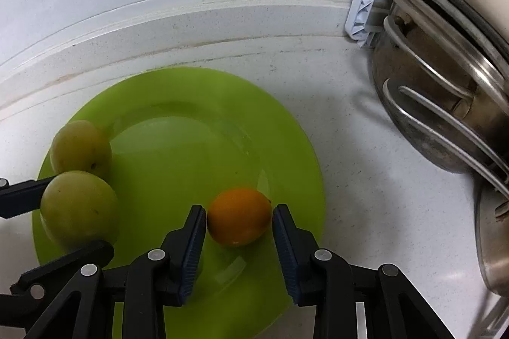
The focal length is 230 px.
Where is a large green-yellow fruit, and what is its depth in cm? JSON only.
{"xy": [79, 210], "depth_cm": 9.0}
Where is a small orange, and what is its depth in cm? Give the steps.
Position in the image: (239, 215)
Opposite edges: (238, 187), (242, 246)
Size in the image = sqrt((242 - 238)**2 + (246 - 187)**2) = 59 px
Real size ~ 3.3 cm
Distance = focal length * real size / size in the image = 230 * 3.3 / 59 = 12.9 cm
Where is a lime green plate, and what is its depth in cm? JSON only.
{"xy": [175, 99], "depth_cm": 18.9}
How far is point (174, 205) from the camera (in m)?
0.15
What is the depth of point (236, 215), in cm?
11.8
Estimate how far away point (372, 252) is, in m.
0.14
